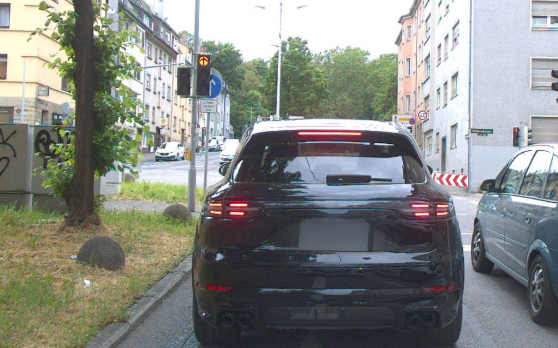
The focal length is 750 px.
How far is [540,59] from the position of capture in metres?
35.3

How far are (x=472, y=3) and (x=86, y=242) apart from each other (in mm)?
30491

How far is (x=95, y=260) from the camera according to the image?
7836 mm

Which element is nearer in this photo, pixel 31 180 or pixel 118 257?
pixel 118 257

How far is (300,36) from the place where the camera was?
63.3 meters

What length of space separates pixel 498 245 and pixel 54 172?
5799mm

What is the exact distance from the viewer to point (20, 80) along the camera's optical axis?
155 feet

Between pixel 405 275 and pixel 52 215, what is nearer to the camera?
pixel 405 275

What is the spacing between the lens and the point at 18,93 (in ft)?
155

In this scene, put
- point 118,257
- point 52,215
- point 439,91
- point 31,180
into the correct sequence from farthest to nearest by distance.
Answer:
point 439,91
point 31,180
point 52,215
point 118,257

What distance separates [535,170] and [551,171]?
0.40m

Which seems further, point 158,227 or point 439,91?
point 439,91

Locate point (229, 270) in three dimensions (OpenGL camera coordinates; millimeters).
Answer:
(-326, -606, -5036)

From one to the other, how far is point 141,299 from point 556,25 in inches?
1295

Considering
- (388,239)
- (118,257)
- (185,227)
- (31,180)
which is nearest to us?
(388,239)

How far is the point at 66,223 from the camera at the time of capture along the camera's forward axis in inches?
407

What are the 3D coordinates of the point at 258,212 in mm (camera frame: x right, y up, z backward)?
(-130, -247, -5050)

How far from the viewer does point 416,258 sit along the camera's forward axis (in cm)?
501

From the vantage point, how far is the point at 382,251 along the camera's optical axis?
4800 millimetres

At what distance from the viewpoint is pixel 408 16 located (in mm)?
63886

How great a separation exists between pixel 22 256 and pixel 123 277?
121 centimetres

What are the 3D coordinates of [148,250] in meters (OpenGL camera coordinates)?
(-1.58, -0.89, -9.38)

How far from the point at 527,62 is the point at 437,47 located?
13469mm
